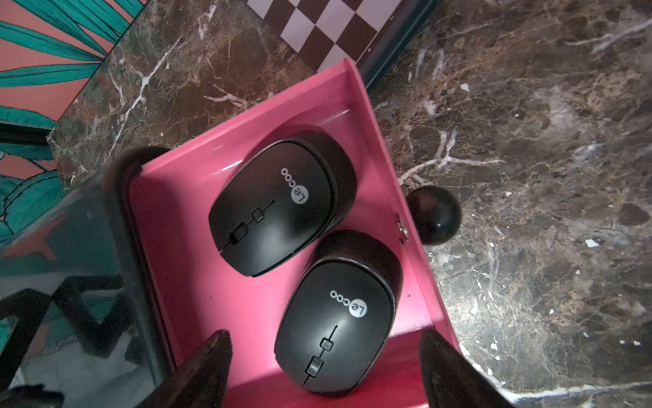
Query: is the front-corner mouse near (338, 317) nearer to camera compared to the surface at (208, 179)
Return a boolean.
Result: true
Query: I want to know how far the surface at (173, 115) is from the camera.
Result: 35.1 centimeters
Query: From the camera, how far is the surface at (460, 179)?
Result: 21.5 centimeters
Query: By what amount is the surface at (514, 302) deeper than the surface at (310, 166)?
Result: 8.8 centimeters
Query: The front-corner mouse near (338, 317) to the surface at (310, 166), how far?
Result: 7.7 centimeters
